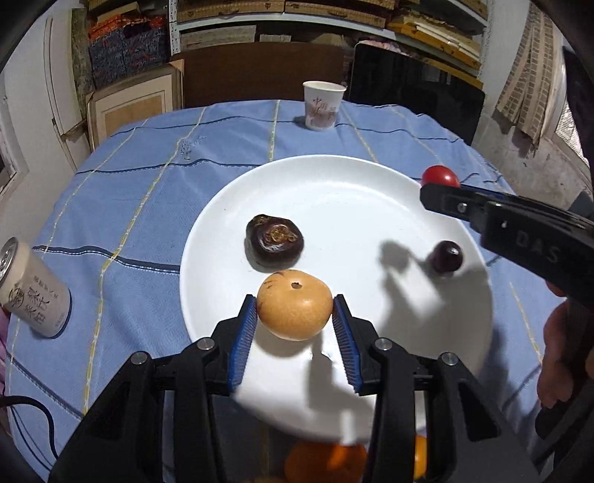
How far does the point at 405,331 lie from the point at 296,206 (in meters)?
0.148

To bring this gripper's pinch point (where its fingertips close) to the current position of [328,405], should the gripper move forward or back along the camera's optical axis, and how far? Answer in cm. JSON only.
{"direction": "back", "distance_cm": 1.9}

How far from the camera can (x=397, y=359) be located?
64 mm

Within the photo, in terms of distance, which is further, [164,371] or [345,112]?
[345,112]

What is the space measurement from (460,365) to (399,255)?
0.151 metres

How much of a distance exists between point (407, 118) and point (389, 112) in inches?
1.85

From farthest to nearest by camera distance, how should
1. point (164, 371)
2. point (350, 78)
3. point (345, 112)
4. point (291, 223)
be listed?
point (350, 78) > point (345, 112) > point (291, 223) > point (164, 371)

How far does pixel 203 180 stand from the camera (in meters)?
0.254

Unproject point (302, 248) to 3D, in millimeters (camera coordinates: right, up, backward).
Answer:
(7, -3, -177)

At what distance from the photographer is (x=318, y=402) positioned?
0.113 metres

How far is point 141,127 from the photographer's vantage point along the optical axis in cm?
36.8

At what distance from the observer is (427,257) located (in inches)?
7.59

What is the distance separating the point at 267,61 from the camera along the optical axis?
86.2 centimetres

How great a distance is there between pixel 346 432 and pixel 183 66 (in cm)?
133.8

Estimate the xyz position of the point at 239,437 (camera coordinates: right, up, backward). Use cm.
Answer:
(-3.4, -12.1, -10.3)

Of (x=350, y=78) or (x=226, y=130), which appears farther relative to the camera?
(x=350, y=78)

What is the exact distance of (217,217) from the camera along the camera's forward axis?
178 mm

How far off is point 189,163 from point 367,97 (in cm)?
114.4

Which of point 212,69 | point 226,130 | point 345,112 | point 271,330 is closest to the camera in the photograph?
point 271,330

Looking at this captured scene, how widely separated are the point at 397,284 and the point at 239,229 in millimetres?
141

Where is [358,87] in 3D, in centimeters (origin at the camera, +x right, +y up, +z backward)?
(33.9, 83.1, -96.2)

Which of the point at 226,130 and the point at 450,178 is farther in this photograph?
the point at 226,130

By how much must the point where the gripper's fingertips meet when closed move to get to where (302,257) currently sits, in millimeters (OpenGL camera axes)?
(7, 25, -57)

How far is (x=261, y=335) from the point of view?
14.3 centimetres

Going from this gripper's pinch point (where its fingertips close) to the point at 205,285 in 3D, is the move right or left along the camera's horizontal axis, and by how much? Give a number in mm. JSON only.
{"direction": "left", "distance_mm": 59}

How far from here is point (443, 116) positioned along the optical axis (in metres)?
1.038

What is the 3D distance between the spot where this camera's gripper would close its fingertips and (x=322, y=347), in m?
0.041
